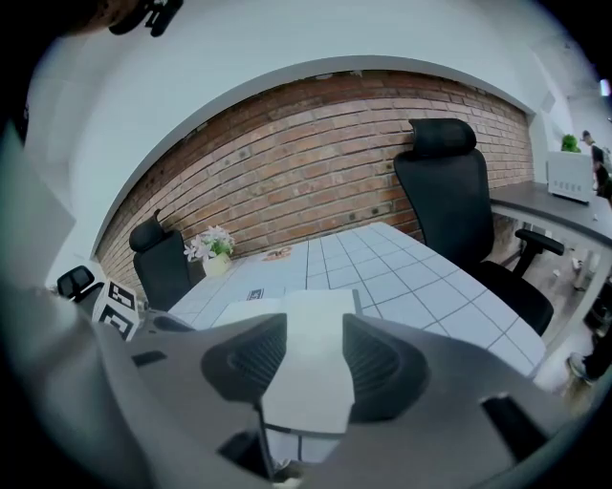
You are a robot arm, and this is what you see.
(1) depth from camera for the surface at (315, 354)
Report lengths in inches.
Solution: Maybe 6.4 in.
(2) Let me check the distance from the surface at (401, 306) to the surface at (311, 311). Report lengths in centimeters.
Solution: I'd say 14.9 cm.
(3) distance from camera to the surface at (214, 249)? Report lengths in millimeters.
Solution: Approximately 506 mm.
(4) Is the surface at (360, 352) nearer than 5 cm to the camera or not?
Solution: No.
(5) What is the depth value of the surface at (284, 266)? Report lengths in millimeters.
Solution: Somewhere near 445 mm.
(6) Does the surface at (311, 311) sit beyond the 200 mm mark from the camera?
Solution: Yes.
